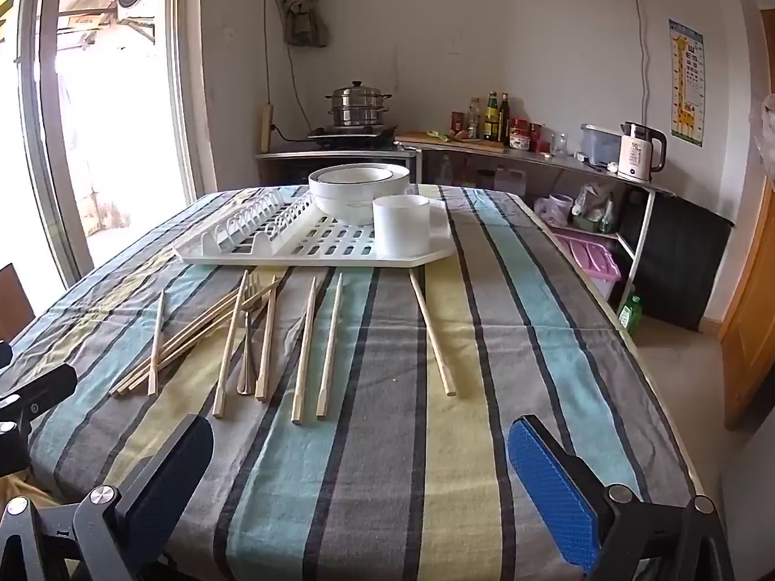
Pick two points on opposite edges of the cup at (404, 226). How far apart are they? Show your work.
Physical span ≈ 6.6 cm
Opposite edges: (373, 227), (430, 226)
Span in pixels = √((430 - 373)² + (227 - 226)²) = 57 px
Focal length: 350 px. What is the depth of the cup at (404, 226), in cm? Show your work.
Distance = focal length × physical span / span in pixels = 350 × 6.6 / 57 = 40.5 cm
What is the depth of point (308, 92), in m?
1.659
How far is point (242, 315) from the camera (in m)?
0.340
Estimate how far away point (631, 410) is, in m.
0.211
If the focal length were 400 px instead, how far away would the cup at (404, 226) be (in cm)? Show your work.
Distance = focal length × physical span / span in pixels = 400 × 6.6 / 57 = 46.3 cm
